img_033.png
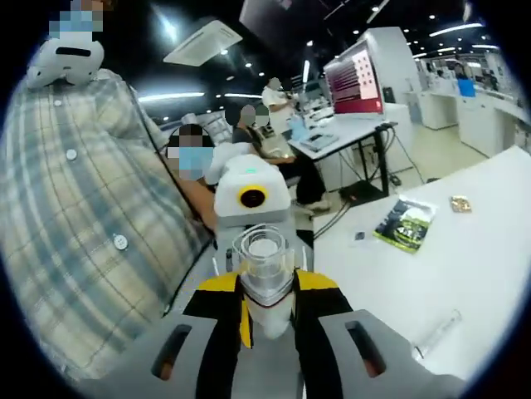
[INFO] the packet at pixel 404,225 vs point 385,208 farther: point 385,208
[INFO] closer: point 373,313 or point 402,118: point 373,313
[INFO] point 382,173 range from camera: 61.0 centimeters
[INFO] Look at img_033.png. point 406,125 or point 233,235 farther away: point 406,125
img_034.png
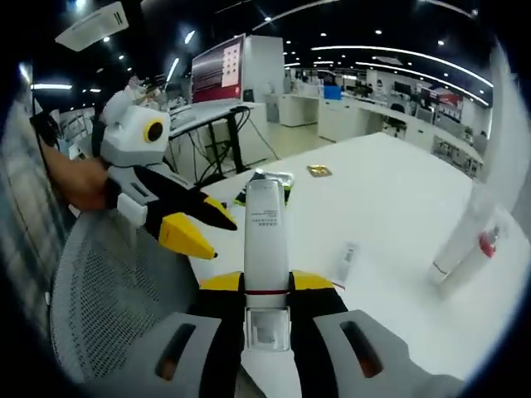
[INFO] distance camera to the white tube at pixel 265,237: 11.3 centimeters
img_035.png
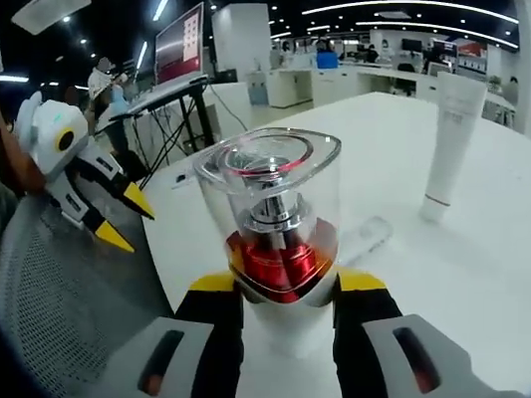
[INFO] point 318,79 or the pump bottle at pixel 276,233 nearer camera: the pump bottle at pixel 276,233
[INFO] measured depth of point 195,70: 50.4 centimeters
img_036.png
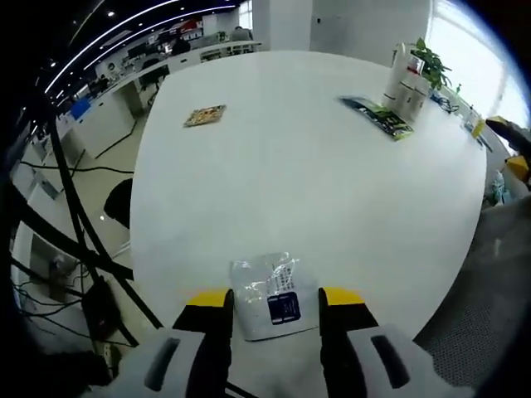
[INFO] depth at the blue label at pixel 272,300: 11.2 centimeters
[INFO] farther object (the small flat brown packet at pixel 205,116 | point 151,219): the small flat brown packet at pixel 205,116
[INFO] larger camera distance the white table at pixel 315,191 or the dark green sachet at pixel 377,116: the dark green sachet
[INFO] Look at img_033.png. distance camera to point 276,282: 9.2 centimeters
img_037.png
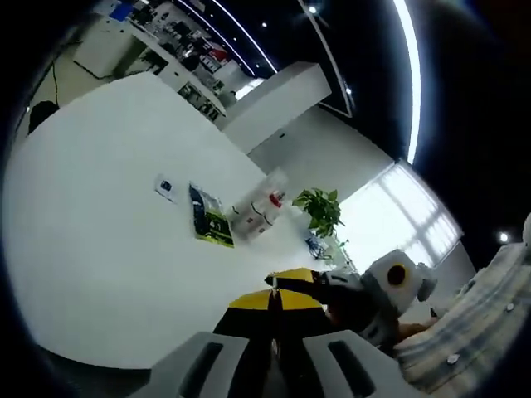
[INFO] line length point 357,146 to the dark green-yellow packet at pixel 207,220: 309.0 centimeters
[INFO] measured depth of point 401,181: 221.8 centimeters
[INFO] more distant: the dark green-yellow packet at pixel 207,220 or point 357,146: point 357,146
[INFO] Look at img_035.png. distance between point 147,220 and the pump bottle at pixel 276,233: 33.0 centimeters
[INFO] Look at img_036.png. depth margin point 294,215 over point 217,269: 2.5 centimeters
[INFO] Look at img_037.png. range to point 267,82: 250.6 centimeters
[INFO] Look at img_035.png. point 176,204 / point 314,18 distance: 670.9 centimeters
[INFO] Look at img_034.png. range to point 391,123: 251.3 centimeters
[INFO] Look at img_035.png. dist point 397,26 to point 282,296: 670.9 centimeters
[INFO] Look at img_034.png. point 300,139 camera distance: 281.3 centimeters
